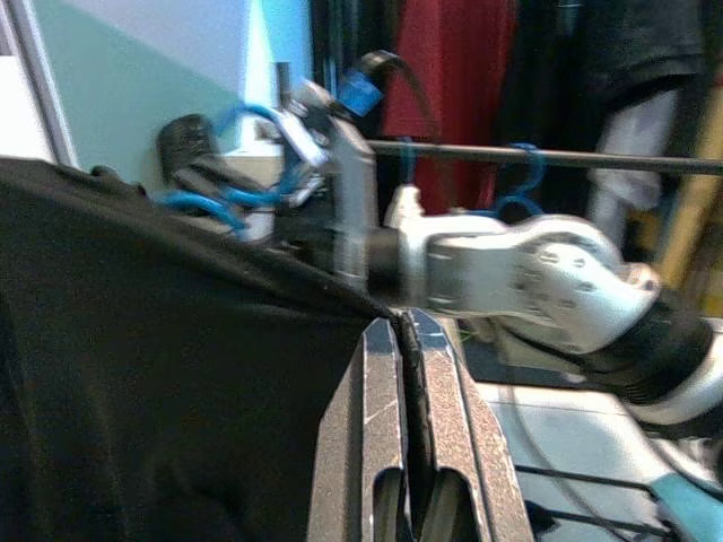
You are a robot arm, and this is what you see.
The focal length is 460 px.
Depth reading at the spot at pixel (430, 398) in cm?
7.0 cm.
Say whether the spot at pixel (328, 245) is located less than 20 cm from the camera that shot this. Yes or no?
No.
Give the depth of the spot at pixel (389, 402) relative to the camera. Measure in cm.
6.9 cm.
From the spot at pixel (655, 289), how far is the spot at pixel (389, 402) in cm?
21.8 cm.
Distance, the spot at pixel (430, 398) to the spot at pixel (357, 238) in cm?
17.9 cm.
